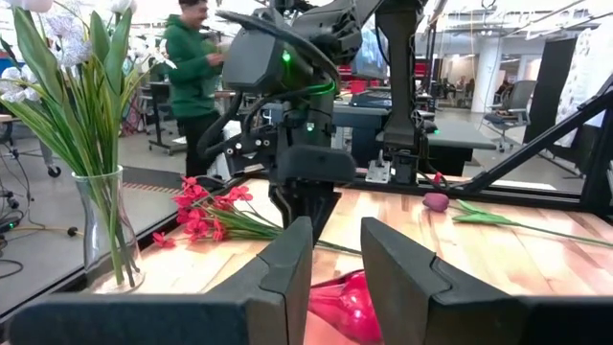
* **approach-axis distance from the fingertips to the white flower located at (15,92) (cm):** 15.5
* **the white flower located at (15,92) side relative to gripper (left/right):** left
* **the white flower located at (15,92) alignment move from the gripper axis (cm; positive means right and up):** [-24.5, 3.4]
